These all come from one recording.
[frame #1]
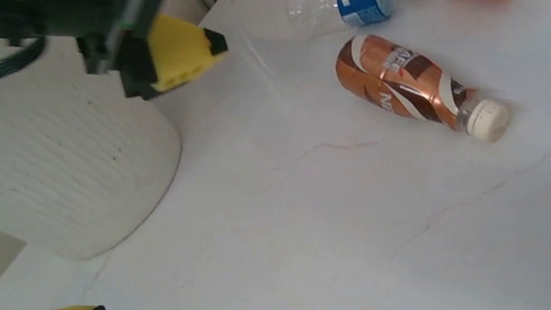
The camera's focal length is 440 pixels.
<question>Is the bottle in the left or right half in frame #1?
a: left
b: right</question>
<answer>b</answer>
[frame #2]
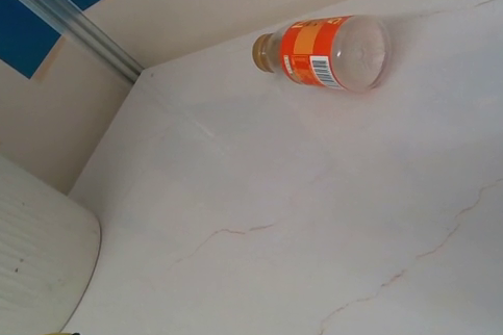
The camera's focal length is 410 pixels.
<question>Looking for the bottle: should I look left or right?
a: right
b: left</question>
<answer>a</answer>
